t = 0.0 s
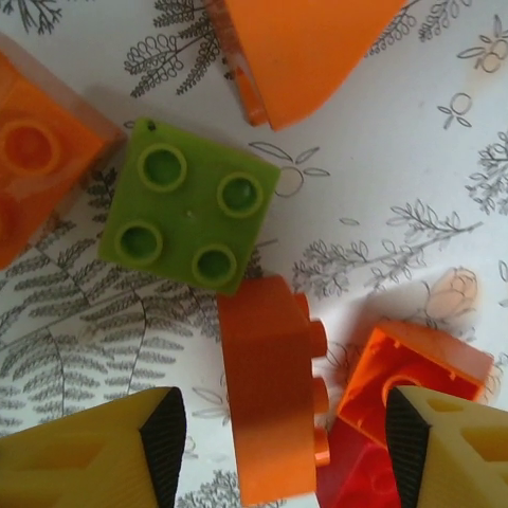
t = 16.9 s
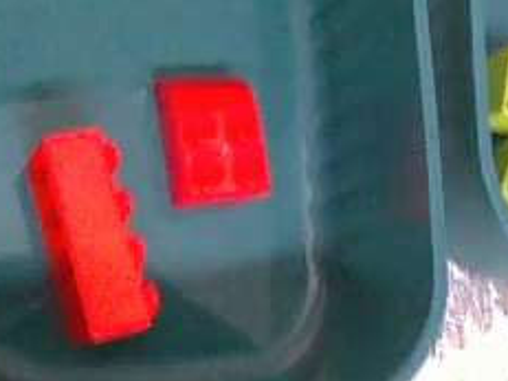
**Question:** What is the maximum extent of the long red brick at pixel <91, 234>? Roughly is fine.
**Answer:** 7 cm

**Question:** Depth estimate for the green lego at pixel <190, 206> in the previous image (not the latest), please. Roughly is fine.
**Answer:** 9 cm

